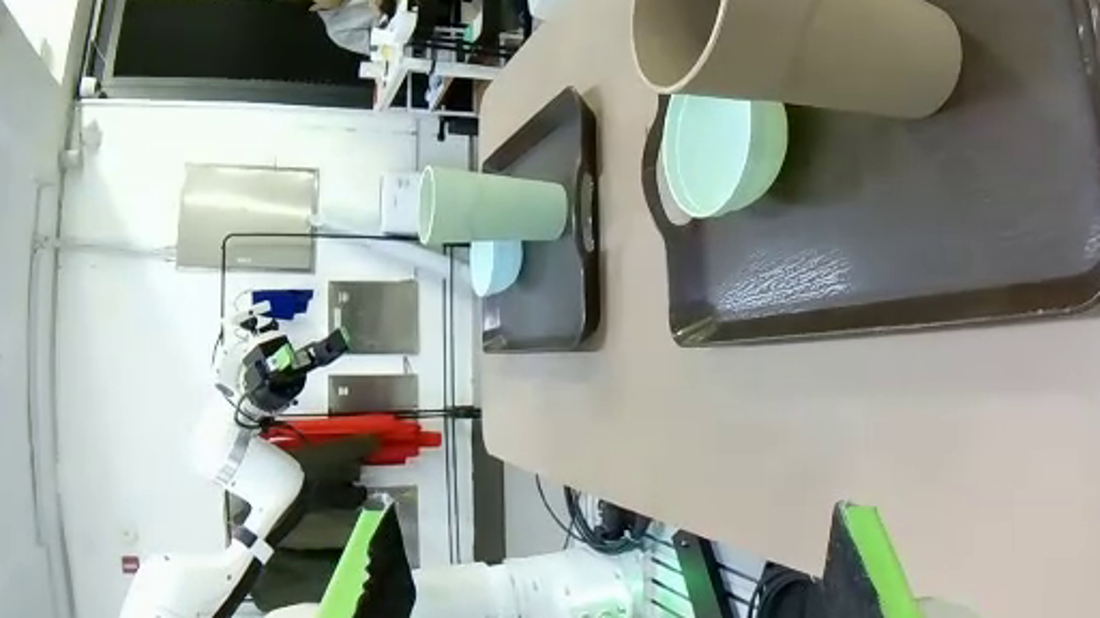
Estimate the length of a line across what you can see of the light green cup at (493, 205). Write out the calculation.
Actual size ≈ 7.0 cm
Edges: (493, 174), (493, 239)
Size in the image = 239 − 174 = 65 px
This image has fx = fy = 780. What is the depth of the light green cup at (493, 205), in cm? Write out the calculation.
Depth = focal length × actual size ÷ size in the image = 780 × 7.0 ÷ 65 = 84.0 cm
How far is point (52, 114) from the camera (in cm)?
302.2
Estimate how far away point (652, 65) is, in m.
0.364
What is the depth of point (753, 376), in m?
0.558
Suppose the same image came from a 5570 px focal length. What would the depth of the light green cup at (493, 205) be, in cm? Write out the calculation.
Depth = focal length × actual size ÷ size in the image = 5570 × 7.0 ÷ 65 = 599.8 cm
